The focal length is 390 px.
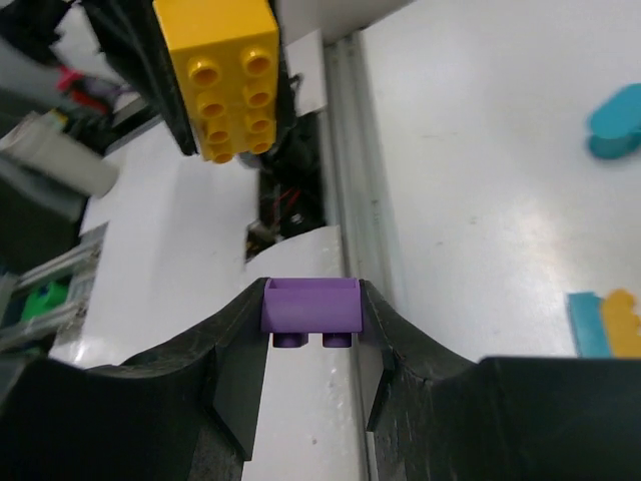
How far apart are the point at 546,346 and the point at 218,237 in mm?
448

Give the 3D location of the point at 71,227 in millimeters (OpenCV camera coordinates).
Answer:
(-1222, -46, 1845)

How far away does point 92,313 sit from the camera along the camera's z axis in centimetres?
67.8

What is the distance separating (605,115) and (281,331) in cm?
36.8

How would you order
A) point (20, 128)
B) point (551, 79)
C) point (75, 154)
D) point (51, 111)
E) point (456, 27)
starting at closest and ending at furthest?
1. point (551, 79)
2. point (456, 27)
3. point (20, 128)
4. point (75, 154)
5. point (51, 111)

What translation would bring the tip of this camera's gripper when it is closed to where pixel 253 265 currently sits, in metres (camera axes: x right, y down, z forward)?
(-0.096, 0.018, 0.381)

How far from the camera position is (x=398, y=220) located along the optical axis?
0.447m

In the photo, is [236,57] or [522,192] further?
[522,192]

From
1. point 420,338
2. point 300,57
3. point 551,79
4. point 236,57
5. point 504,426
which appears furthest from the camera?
point 300,57

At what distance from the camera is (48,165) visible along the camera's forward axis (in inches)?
29.24

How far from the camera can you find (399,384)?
0.187 ft

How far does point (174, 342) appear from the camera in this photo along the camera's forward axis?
8.6 centimetres

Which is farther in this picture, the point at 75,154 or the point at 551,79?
the point at 75,154

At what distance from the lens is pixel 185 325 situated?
0.552 meters

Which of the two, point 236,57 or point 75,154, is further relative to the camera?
point 75,154

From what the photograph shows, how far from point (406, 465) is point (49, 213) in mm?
2119

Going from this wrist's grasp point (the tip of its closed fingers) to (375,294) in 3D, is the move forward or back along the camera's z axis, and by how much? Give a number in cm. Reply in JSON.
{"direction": "back", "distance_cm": 2.5}

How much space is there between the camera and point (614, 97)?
1.138 feet

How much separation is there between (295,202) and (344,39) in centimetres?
32.2

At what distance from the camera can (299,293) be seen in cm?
12.2

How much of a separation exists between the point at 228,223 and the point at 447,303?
0.353 m

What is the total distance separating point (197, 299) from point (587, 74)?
546 mm

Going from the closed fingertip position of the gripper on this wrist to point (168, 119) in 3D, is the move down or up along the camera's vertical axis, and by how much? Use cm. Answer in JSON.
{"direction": "up", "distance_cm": 6.2}

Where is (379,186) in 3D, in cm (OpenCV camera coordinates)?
(6.1, -6.2, 48.5)

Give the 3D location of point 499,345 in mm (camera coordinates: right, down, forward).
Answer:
(148, 94, 341)

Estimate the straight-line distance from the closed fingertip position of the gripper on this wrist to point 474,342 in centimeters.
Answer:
25.5

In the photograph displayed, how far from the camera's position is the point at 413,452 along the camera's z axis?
6.0 cm
